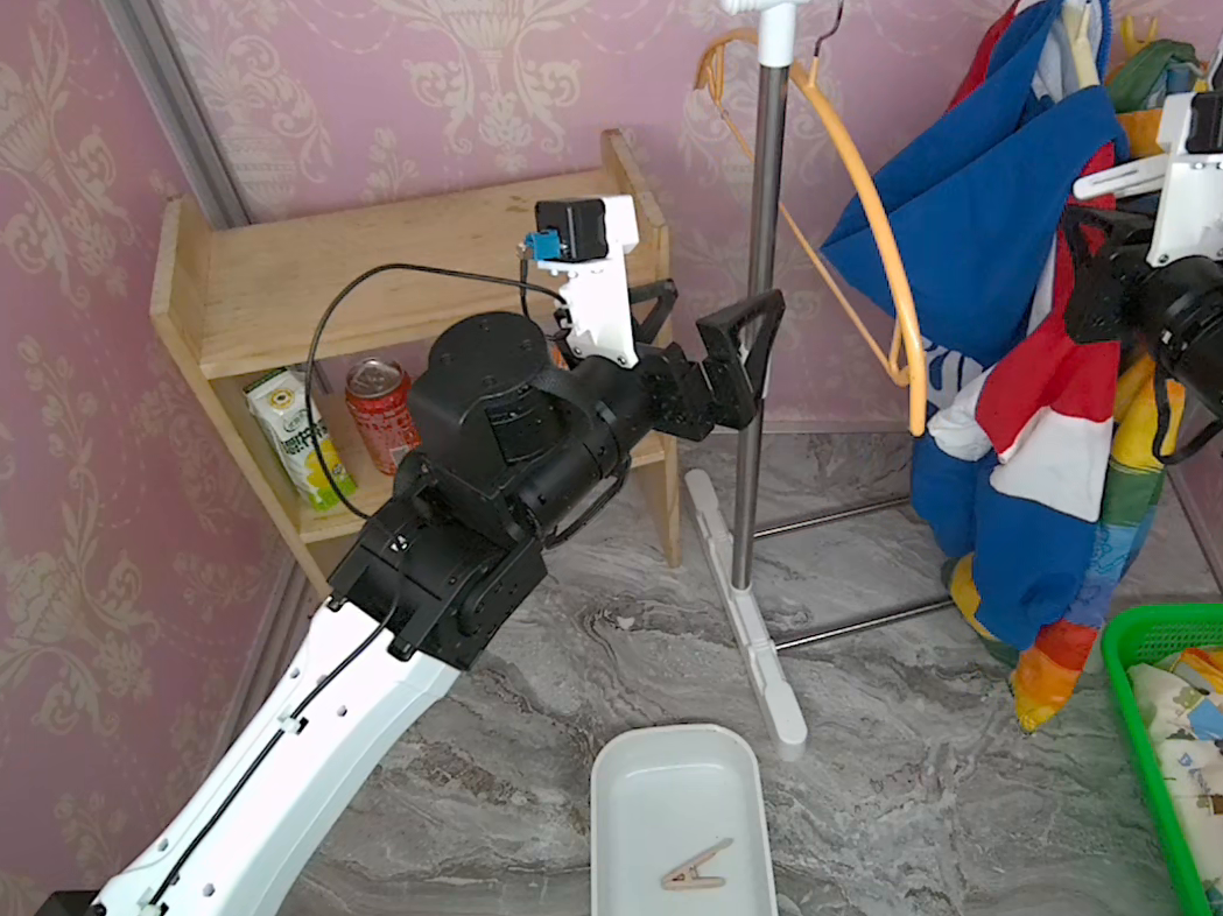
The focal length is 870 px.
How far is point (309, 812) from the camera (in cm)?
41.1
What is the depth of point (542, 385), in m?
0.399
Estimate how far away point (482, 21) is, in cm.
84.7
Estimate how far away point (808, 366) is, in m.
1.175
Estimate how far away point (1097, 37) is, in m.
0.633
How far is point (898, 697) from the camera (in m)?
0.968
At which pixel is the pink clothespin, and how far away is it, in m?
(686, 876), 0.838 m
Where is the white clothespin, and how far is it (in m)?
(624, 868), 0.852 m
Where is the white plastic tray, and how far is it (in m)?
(684, 858), 0.852 m
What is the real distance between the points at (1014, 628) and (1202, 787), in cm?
24.9
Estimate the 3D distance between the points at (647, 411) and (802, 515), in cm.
60.4
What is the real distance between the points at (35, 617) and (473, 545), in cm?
53.8
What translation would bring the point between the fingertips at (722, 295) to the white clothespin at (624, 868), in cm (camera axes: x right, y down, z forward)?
-9.0, 49.3, 29.0
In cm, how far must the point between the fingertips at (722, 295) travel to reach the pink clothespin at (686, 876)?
56.7
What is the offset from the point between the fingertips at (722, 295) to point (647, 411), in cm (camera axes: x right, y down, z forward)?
-4.4, 8.3, -6.2
